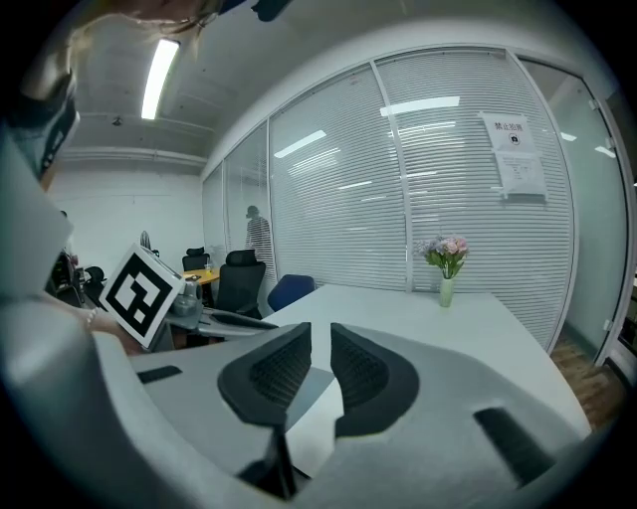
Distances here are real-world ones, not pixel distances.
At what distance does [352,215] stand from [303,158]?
0.620m

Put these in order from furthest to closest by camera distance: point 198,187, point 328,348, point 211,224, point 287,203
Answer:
point 198,187 > point 211,224 > point 287,203 > point 328,348

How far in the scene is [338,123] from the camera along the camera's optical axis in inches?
33.83

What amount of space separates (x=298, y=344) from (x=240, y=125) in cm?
248.3

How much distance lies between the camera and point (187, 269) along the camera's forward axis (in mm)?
2111

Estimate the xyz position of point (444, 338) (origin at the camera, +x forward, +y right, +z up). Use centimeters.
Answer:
(34.8, 38.4, -27.4)

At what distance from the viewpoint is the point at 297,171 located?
43.24 inches

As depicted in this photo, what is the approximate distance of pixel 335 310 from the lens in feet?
2.134

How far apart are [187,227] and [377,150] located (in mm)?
3339

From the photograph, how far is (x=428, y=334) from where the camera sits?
0.388m

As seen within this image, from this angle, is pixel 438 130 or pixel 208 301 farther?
pixel 208 301

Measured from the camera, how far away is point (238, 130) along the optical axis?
1541 mm

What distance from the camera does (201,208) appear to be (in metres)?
2.511

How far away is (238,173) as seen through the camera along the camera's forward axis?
1607mm

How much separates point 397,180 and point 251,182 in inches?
56.22

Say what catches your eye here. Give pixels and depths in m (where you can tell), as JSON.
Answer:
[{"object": "page", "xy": [317, 437]}, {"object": "vase", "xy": [446, 292], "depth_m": 0.515}]

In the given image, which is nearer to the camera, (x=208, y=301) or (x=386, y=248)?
(x=386, y=248)

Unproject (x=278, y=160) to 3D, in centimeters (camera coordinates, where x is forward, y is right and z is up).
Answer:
(120.2, -38.6, 81.2)
